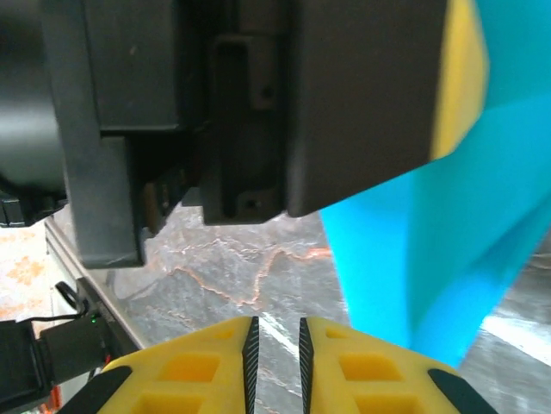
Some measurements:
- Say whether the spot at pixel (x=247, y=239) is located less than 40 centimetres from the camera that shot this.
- Yes
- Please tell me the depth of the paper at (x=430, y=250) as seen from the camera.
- Around 12.0 centimetres
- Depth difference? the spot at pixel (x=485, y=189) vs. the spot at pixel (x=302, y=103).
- Around 3.4 centimetres
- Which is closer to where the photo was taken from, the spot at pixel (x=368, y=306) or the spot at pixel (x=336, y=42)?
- The spot at pixel (x=336, y=42)
